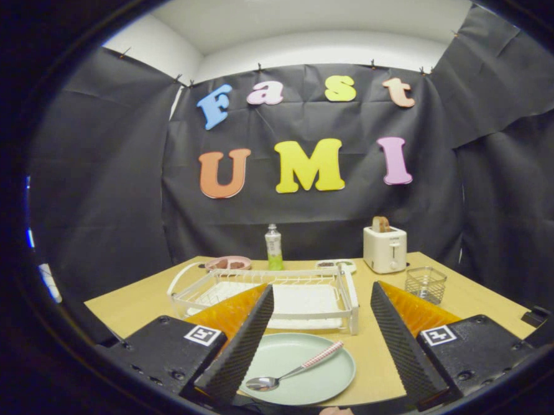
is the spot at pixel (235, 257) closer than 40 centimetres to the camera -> no
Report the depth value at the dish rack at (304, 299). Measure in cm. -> 47.5 centimetres
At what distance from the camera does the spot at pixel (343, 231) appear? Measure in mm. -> 936 millimetres
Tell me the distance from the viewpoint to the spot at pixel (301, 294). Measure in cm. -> 50.1 centimetres
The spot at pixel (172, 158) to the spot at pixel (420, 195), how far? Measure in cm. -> 146.2 centimetres
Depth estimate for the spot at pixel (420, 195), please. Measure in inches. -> 33.6 inches
